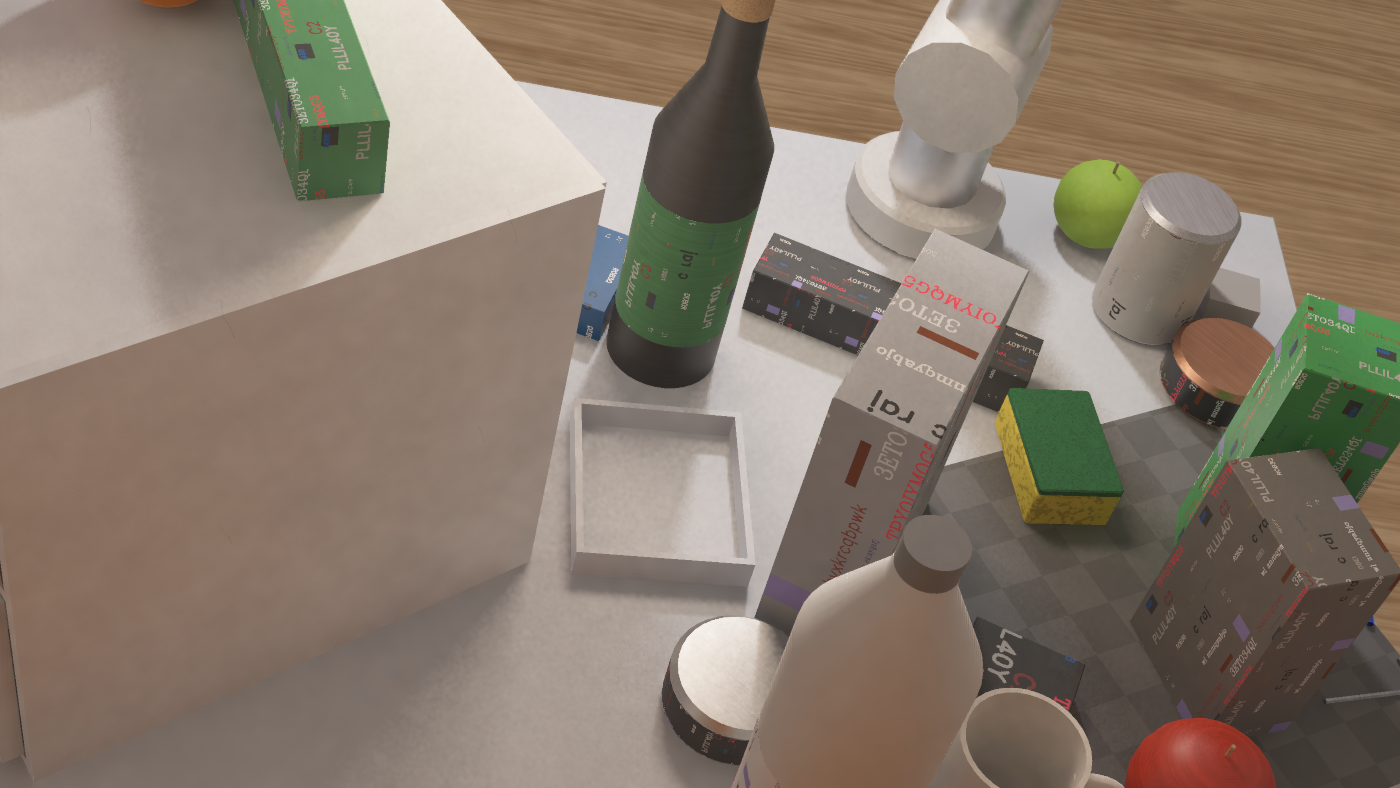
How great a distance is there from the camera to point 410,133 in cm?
92.0

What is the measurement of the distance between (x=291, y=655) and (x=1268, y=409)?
23.11 inches

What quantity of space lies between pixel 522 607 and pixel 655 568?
84 millimetres

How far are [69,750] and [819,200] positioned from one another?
694mm

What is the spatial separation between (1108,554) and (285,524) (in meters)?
0.55

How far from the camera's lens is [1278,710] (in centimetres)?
113.0

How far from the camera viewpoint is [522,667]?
108.2cm

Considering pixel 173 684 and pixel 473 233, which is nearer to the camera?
pixel 473 233

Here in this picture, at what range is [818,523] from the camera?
1.04 metres

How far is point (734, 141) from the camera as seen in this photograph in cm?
111.3

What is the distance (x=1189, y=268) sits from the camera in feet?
4.32

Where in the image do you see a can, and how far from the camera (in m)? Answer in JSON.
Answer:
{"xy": [1165, 257], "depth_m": 1.314}

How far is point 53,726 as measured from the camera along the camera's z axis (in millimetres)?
952

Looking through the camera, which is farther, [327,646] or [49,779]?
[327,646]

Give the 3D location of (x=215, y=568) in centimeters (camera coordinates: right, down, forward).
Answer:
(-24.4, 8.8, 94.2)

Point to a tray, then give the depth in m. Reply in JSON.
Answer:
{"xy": [659, 494], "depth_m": 1.186}

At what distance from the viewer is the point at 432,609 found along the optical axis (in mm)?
1097

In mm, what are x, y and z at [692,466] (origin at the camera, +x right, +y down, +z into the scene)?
(-5, 47, 1208)

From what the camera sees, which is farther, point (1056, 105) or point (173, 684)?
point (1056, 105)
